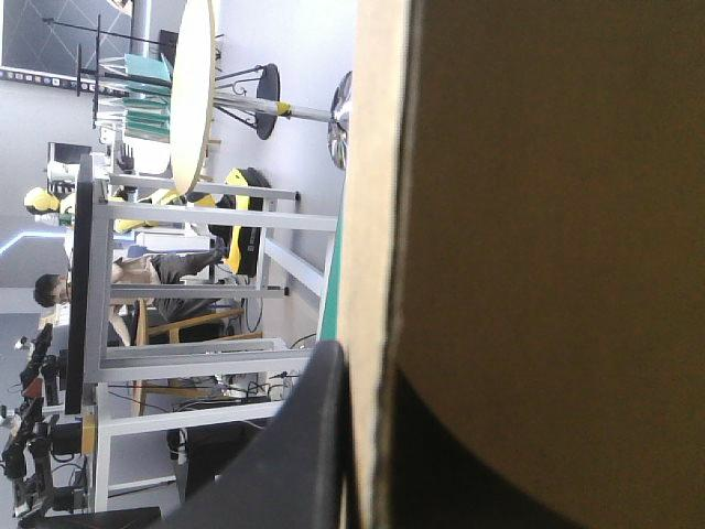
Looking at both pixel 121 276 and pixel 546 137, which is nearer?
pixel 546 137

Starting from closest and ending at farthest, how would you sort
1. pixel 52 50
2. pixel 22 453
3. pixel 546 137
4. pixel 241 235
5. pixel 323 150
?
pixel 546 137 → pixel 22 453 → pixel 323 150 → pixel 241 235 → pixel 52 50

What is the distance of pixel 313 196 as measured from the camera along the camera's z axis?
220.8cm

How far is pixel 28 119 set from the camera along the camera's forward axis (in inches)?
137.25

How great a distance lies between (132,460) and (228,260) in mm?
1018

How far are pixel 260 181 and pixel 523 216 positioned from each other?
9.028 feet

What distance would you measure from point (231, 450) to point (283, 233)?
91.9 centimetres

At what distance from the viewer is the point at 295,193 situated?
7.749 ft

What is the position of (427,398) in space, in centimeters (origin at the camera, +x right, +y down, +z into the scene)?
(1.4, 2.8, 9.3)

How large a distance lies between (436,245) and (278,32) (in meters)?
2.733

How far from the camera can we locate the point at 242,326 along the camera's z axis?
9.923ft

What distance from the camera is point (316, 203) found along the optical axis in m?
2.181

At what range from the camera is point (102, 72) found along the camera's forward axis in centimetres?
260.8

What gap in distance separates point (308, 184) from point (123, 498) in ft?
5.022

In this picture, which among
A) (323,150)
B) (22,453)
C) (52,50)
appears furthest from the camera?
(52,50)

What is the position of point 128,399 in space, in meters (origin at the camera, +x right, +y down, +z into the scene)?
(-1.031, 0.763, 2.577)

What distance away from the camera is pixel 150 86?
2.598 m

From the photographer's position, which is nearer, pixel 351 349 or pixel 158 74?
pixel 351 349

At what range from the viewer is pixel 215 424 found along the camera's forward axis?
195.0 centimetres

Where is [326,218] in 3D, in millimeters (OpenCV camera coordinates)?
(-73, -62, 1840)

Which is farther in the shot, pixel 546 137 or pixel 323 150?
pixel 323 150

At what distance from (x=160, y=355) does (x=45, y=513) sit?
579 millimetres

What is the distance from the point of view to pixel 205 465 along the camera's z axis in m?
1.978
